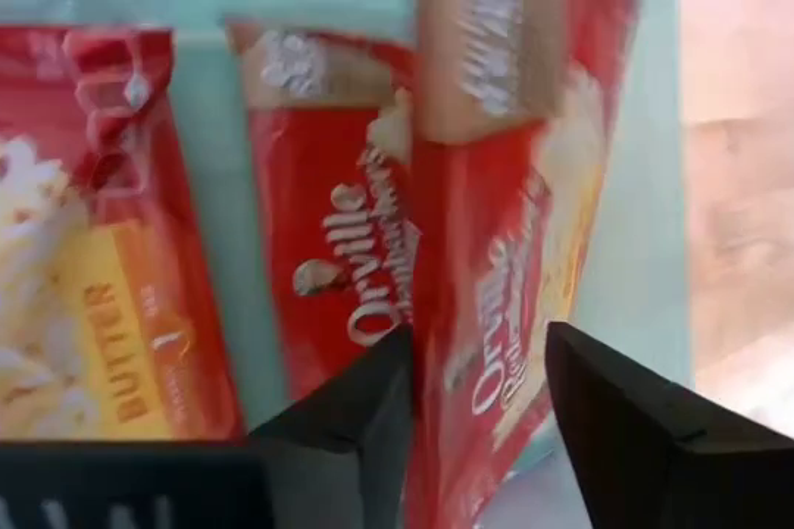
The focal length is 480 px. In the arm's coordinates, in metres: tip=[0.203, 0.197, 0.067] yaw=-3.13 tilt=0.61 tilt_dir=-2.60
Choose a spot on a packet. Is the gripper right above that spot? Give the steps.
Packet: at (99, 354)
Where the gripper would land: (484, 352)
Error right in the image ≈ -0.077 m
Error up in the image ≈ -0.002 m
Image right, in the arm's axes = (cos(yaw), sin(yaw)) = (cos(-3.13), sin(-3.13)) = (-1.000, -0.012)
Image up, in the arm's axes = (-sin(yaw), cos(yaw)) = (0.012, -1.000)
Move = error right * image right + error up * image up = -0.077 * (-1.000, -0.012) + (-0.002) * (0.012, -1.000) = (0.077, 0.003) m
Target = tip + move = (0.203, 0.197) + (0.077, 0.003) = (0.280, 0.200) m
Length of the move = sqrt(0.077^2 + 0.003^2) = 0.077 m
Lined up (within 0.02 m)? 0.077 >= 0.02, so no
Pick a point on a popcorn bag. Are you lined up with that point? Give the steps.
Popcorn bag: at (324, 78)
Where the gripper would land: (484, 352)
Error right in the image ≈ -0.020 m
Error up in the image ≈ 0.074 m
Image right, in the arm's axes = (cos(yaw), sin(yaw)) = (cos(-3.13), sin(-3.13)) = (-1.000, -0.012)
Image up, in the arm's axes = (-sin(yaw), cos(yaw)) = (0.012, -1.000)
Move = error right * image right + error up * image up = -0.020 * (-1.000, -0.012) + 0.074 * (0.012, -1.000) = (0.021, -0.074) m
Target = tip + move = (0.203, 0.197) + (0.021, -0.074) = (0.224, 0.123) m
Length of the move = sqrt(0.021^2 + (-0.074)^2) = 0.077 m
Lined up (within 0.02 m)? 0.077 >= 0.02, so no
